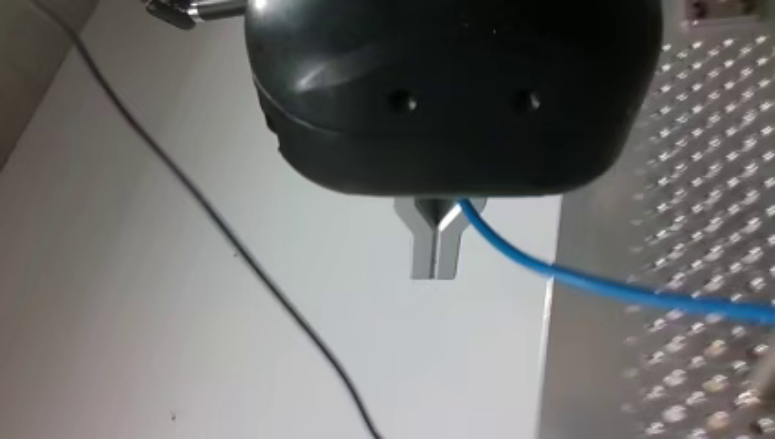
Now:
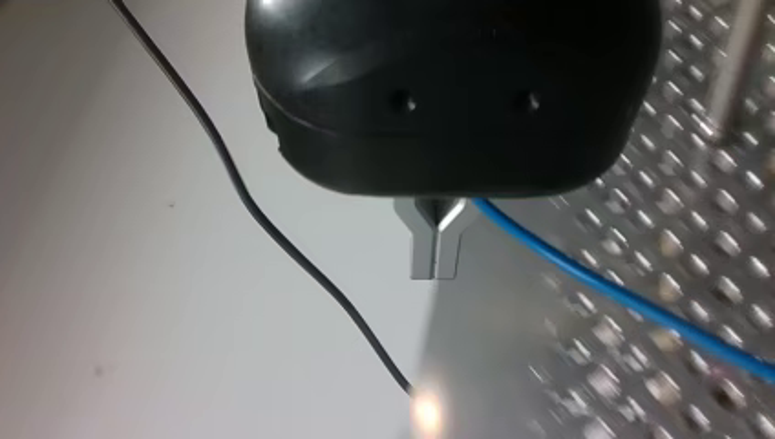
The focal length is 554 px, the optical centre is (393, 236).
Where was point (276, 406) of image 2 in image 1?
out of view
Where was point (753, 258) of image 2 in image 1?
out of view
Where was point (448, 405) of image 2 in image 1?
out of view
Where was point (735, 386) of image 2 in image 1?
out of view
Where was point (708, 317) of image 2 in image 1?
out of view
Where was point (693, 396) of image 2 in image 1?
out of view
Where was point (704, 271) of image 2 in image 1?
out of view
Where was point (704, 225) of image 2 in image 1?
out of view
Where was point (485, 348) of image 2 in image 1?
out of view
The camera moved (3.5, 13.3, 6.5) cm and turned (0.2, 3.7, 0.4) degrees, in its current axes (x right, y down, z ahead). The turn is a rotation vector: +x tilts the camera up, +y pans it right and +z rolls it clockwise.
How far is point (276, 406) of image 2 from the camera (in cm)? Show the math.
Same point in image 1: out of view, so can't triangulate
Depth by eye ≈ 25.8 cm
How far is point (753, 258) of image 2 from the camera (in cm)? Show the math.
Same point in image 1: out of view, so can't triangulate
Depth by eye ≈ 21.2 cm
